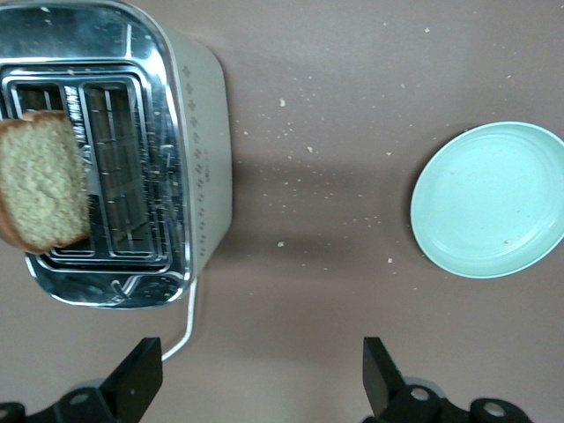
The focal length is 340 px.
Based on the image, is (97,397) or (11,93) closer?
(97,397)

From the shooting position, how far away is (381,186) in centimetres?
43.9

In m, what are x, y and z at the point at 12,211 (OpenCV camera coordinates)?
(-0.190, -0.002, 0.236)

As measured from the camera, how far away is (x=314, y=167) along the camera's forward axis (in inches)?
17.20

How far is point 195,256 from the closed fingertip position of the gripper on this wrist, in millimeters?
152

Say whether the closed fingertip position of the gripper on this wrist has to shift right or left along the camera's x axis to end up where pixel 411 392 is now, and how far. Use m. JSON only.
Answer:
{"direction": "right", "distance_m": 0.050}

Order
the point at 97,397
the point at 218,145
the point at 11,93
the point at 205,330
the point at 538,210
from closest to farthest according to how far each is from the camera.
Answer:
1. the point at 97,397
2. the point at 11,93
3. the point at 218,145
4. the point at 538,210
5. the point at 205,330

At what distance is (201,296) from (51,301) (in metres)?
0.241

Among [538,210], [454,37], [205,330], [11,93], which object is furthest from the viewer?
[205,330]

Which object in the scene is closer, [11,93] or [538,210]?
[11,93]

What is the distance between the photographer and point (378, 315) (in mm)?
498

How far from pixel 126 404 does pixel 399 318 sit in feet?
1.472

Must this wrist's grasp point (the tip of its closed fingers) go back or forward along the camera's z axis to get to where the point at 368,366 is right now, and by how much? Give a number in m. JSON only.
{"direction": "back", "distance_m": 0.022}

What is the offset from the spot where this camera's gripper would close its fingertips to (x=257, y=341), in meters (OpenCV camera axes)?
(-0.032, 0.132, 0.361)

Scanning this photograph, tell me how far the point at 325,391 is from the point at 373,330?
13.7 centimetres

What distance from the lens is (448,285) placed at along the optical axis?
476mm

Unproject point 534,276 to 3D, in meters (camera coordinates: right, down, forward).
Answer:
(0.342, 0.084, 0.464)

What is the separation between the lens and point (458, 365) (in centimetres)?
51.7

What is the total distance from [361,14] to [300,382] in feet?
1.722

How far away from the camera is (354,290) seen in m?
0.487

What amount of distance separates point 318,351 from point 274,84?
0.390m

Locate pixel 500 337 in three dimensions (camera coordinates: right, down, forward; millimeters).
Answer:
(316, 180, 497)

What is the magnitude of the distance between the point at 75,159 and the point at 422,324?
48.1cm

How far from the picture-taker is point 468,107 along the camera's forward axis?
40.3 centimetres

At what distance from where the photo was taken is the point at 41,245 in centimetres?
25.9

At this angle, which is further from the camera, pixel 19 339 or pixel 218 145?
pixel 19 339

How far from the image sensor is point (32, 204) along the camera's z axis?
0.249 meters
